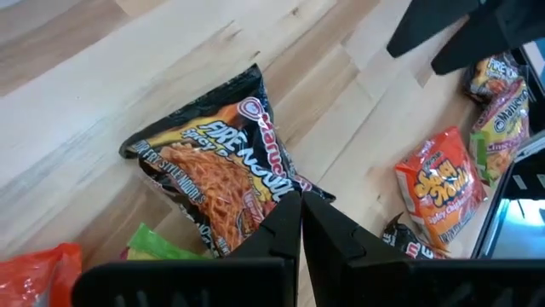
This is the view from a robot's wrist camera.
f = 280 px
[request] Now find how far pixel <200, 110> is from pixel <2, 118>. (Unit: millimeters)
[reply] Approx. 124 mm
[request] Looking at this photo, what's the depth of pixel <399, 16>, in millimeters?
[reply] Approx. 387 mm
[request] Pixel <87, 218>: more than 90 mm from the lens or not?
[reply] Yes
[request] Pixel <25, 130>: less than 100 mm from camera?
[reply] No
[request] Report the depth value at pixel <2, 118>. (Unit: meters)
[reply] Approx. 0.176 m
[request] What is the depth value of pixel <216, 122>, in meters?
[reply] Approx. 0.205 m
